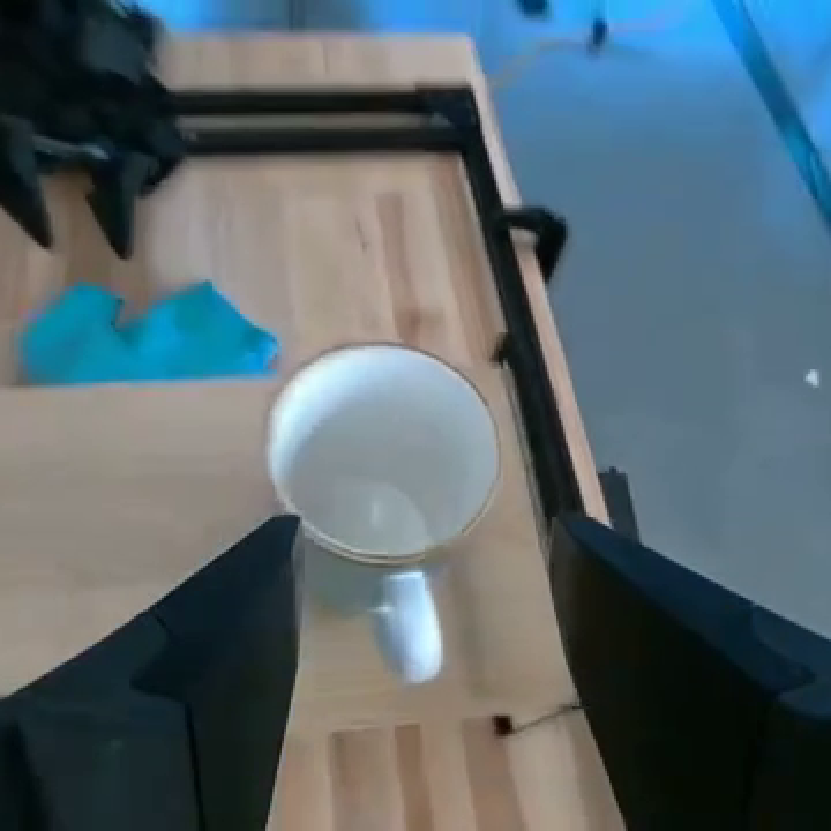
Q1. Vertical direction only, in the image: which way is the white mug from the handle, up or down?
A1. Up

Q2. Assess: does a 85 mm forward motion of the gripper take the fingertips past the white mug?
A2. No

